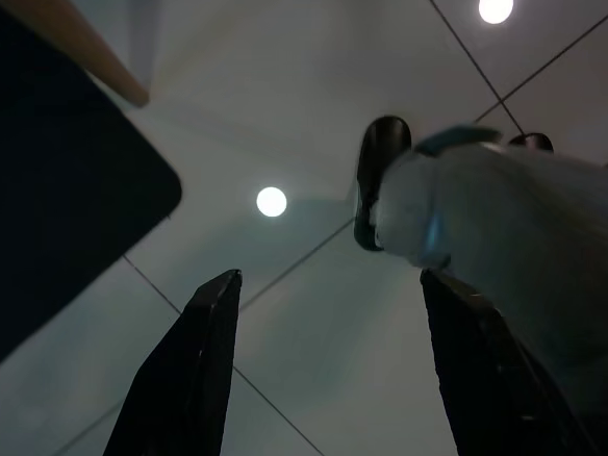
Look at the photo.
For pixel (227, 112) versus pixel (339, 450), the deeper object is pixel (339, 450).
